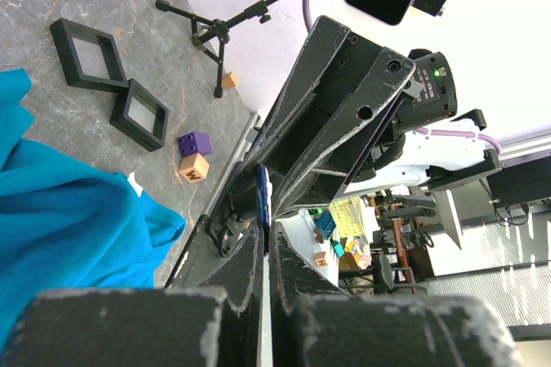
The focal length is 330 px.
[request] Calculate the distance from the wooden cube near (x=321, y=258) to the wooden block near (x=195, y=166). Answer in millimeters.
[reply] 548
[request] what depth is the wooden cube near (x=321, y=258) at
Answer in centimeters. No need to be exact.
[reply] 91
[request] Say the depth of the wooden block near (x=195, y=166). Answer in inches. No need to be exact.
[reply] 19
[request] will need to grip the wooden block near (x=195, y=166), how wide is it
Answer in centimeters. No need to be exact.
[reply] 4
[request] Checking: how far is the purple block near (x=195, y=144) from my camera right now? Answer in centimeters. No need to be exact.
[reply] 49
